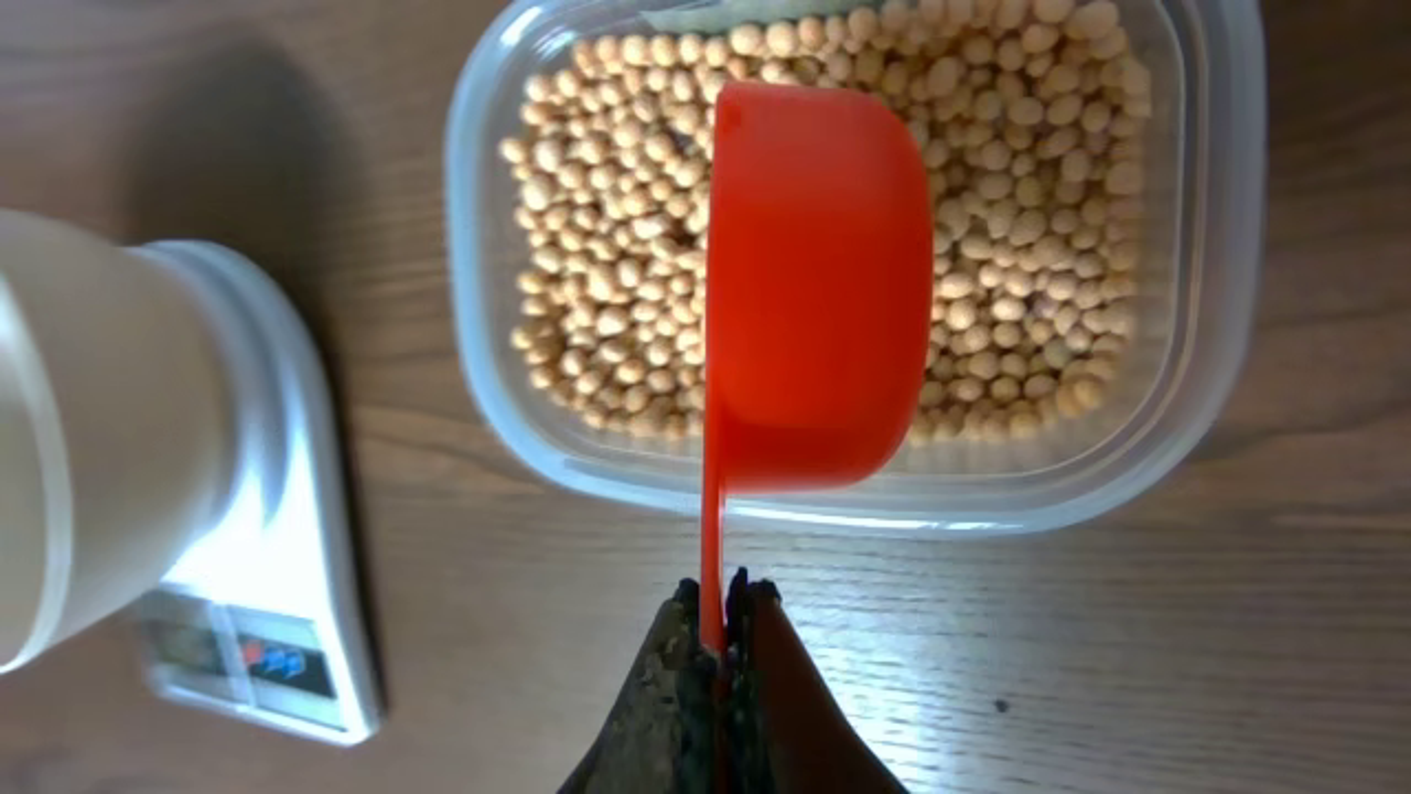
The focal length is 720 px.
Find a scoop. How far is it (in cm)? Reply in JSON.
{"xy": [821, 195], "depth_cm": 9.4}
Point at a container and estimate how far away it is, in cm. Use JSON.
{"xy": [957, 486], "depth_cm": 14.3}
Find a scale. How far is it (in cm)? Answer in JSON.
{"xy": [256, 653], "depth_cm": 32.2}
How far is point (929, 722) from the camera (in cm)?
21.4
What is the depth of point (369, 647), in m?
0.316
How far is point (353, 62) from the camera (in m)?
0.273
